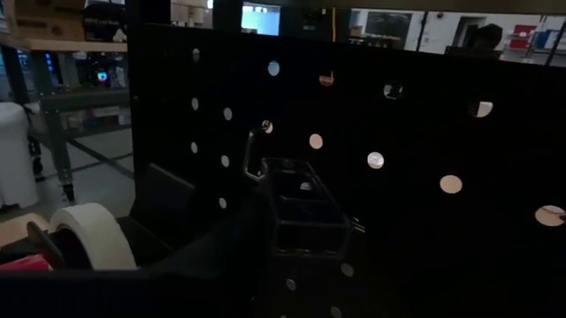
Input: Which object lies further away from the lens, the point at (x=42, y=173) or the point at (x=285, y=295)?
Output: The point at (x=42, y=173).
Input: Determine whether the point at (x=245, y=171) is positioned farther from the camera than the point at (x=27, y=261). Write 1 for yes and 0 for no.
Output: 0
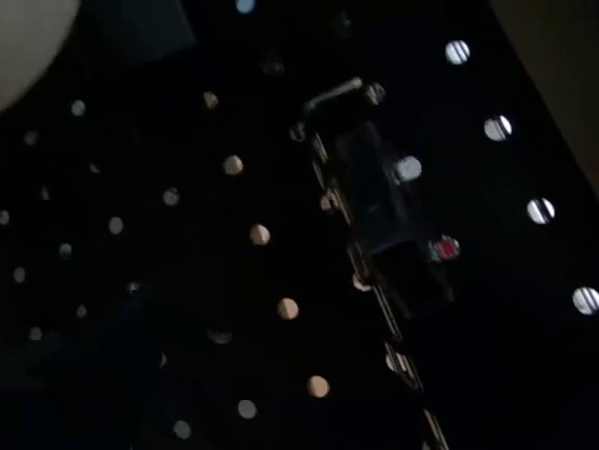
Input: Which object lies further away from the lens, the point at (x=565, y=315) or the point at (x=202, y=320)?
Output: The point at (x=202, y=320).
